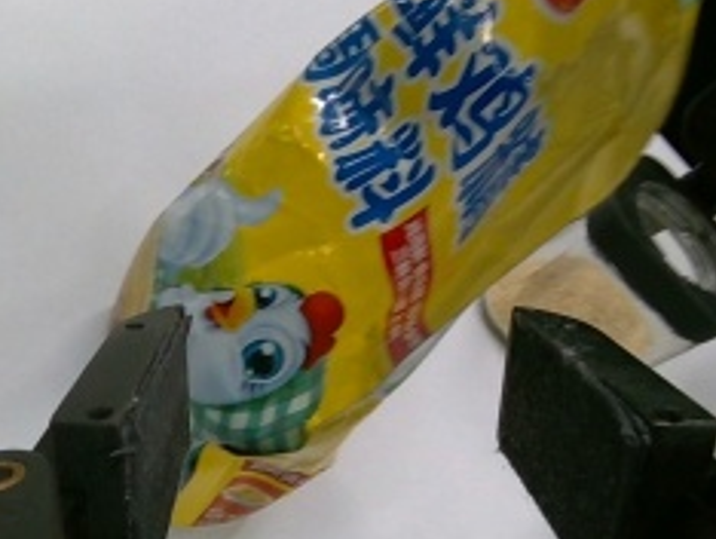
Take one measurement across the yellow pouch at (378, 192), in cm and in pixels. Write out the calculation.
Actual size ≈ 6.9 cm
Opposite edges: (282, 93), (478, 296)
Size in pixels = √((478 - 282)² + (296 - 93)²) = 282 px
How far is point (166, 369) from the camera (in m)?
0.094
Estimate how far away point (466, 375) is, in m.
0.299
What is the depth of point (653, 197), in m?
0.291
